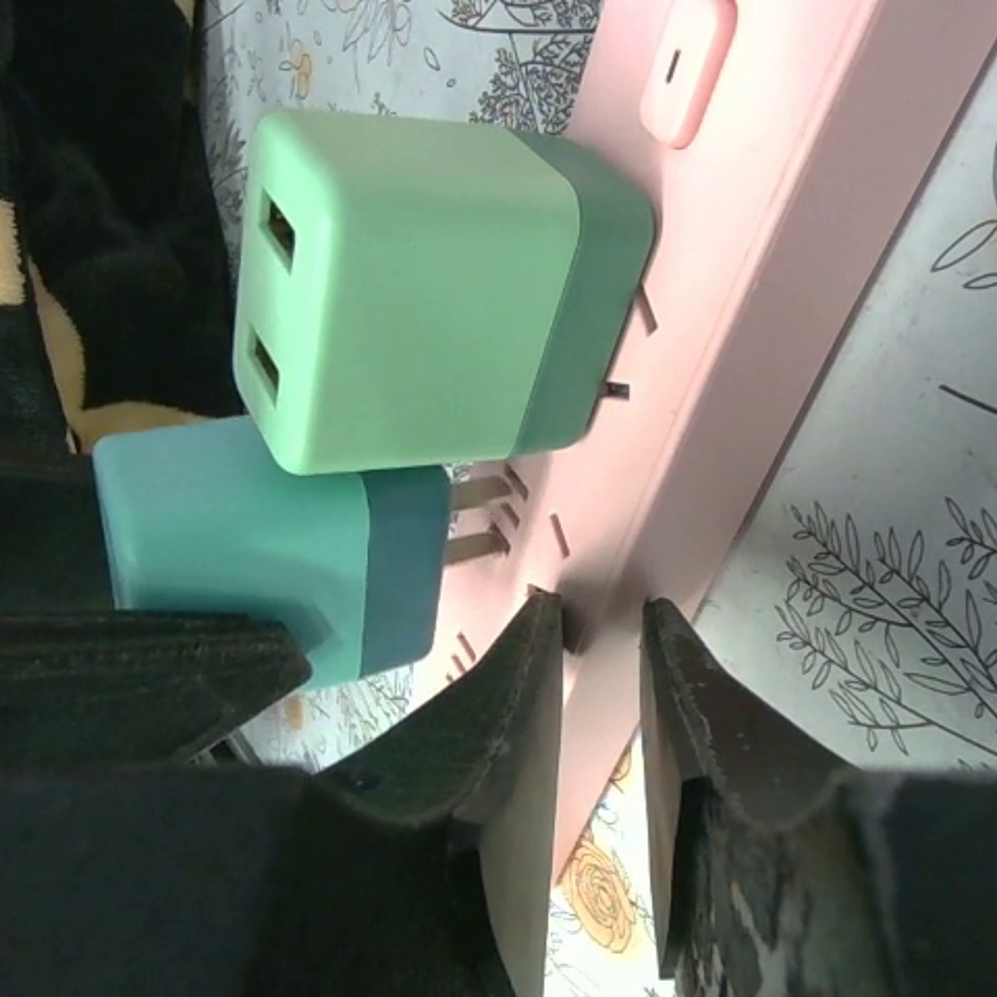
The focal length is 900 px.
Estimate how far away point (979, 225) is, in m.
0.113
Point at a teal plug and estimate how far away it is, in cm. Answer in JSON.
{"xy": [443, 237], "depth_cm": 9.9}
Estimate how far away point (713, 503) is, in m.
0.136
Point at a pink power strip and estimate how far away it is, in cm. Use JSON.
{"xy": [767, 109], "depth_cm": 10.2}
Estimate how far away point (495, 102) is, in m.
0.194
